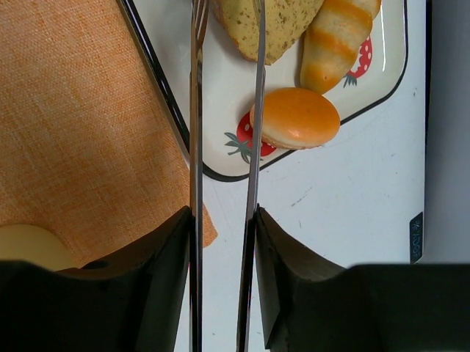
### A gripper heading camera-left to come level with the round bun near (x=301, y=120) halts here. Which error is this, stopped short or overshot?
overshot

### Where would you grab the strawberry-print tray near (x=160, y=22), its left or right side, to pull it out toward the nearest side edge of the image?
left

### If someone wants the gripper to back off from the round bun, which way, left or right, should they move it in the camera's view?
left

